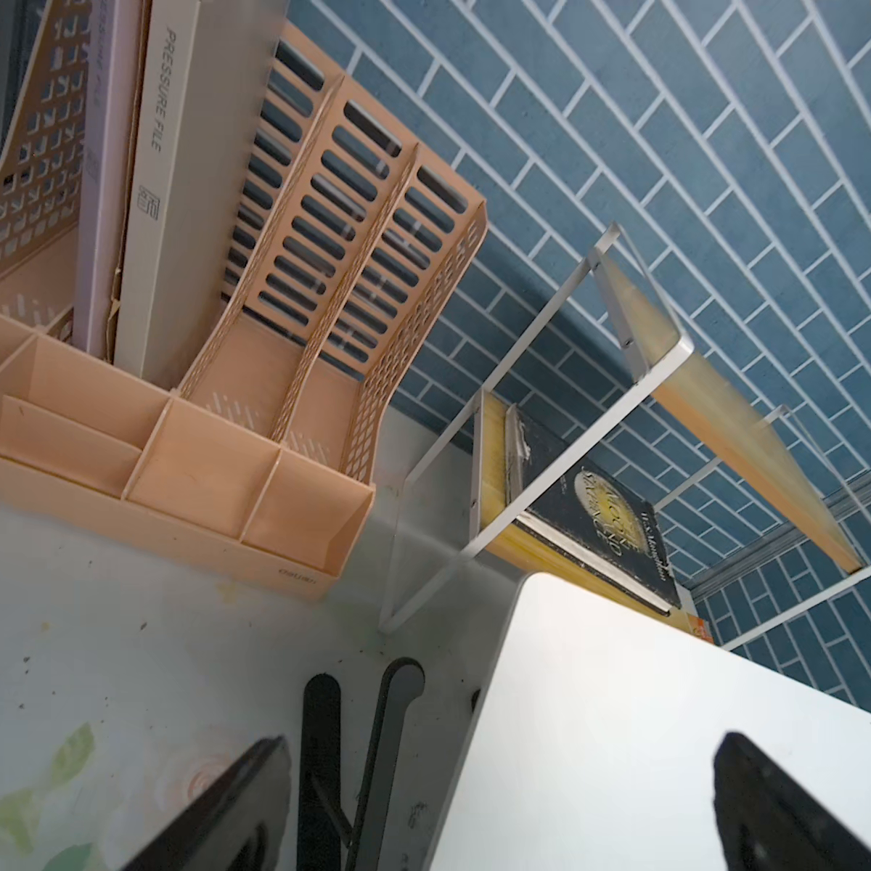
Quick one: lateral offset from the jaws to the laptop seen at (687, 717)?
A: left 0.07 meters
B: right 0.07 meters
B
Would moving the gripper 0.02 meters in its pointing direction leave it still before the laptop seen at (687, 717)?
A: No
B: Yes
B
